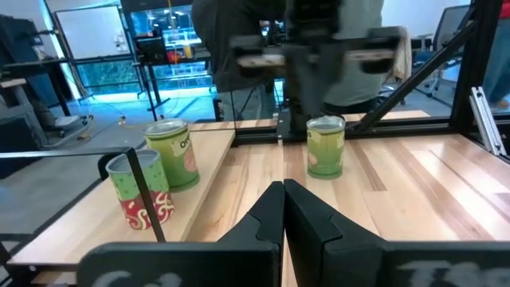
Q: Not the length, the width: how wide is the green-labelled can at (327, 127)? (in cm) Digits only.
A: 6.3
Q: How far away from the viewer does the green-labelled can at (327, 127) sit? (in cm) Digits only.
A: 45.0
Q: Guess the length of the green-labelled can at (327, 127). (in cm) Digits only.
A: 11.5
